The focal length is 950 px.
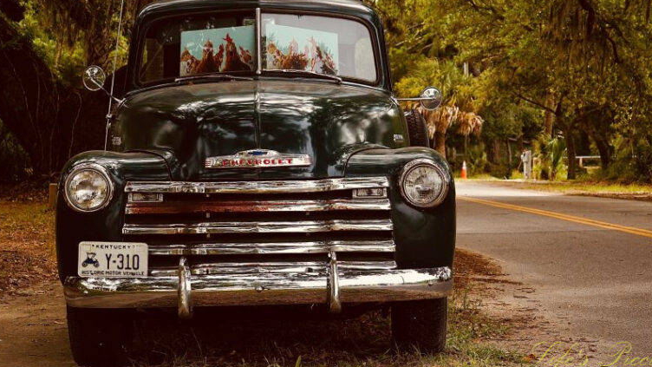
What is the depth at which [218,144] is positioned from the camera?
5228mm

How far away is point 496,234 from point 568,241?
155 centimetres

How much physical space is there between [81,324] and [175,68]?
2.10 m

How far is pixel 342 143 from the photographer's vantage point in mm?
5355

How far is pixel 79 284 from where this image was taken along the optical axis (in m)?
4.90

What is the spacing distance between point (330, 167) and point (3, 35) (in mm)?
15777

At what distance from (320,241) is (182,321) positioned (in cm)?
140

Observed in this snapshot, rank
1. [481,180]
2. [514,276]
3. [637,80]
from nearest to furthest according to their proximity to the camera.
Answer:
1. [514,276]
2. [637,80]
3. [481,180]

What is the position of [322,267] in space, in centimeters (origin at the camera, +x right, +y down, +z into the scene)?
(-2, 43, 489)

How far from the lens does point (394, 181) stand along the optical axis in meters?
5.02

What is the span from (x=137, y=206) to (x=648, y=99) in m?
21.0

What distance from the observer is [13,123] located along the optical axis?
19197 millimetres

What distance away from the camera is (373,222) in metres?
4.97

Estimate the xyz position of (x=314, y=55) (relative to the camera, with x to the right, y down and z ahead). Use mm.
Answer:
(-79, -871, 6506)

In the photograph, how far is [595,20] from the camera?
18913mm

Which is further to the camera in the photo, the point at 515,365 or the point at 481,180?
the point at 481,180

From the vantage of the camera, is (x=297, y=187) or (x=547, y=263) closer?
(x=297, y=187)

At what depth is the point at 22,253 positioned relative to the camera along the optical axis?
10879mm

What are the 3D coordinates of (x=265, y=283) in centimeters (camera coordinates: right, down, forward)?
(-30, 50, 480)

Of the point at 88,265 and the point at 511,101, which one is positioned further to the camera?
the point at 511,101

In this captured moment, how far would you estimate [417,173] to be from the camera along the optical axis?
504 centimetres

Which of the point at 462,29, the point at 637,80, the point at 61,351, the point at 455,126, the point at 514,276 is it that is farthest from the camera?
the point at 455,126

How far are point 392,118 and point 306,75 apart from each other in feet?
2.42
